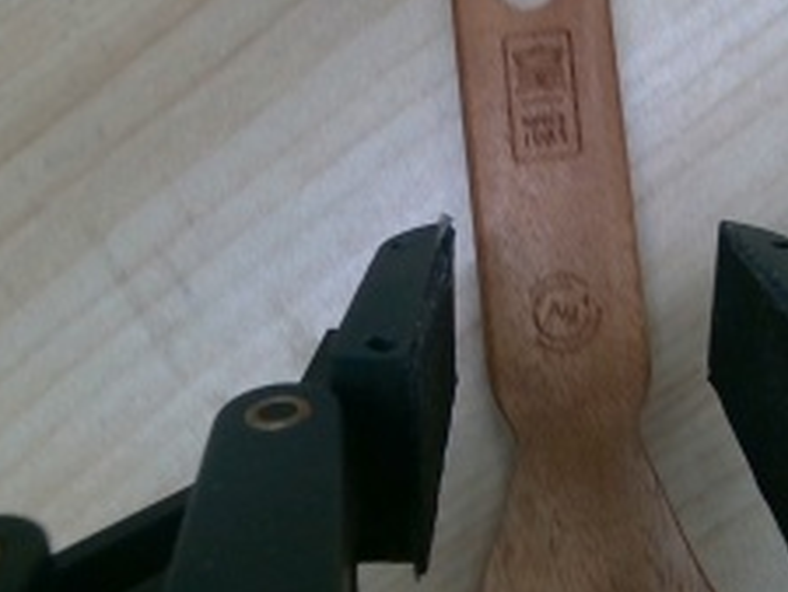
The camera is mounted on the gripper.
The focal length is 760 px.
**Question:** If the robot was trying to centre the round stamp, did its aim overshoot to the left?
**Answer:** Yes.

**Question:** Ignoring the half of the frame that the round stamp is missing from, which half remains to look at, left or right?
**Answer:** Right.

